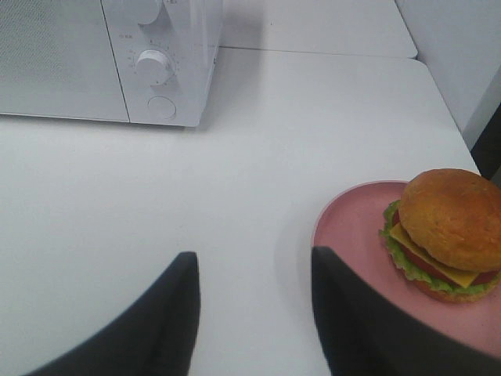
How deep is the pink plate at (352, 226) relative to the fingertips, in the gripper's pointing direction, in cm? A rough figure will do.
~28 cm
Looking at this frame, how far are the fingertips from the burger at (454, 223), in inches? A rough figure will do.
~11 in
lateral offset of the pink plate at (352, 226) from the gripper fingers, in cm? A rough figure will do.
right: 12 cm
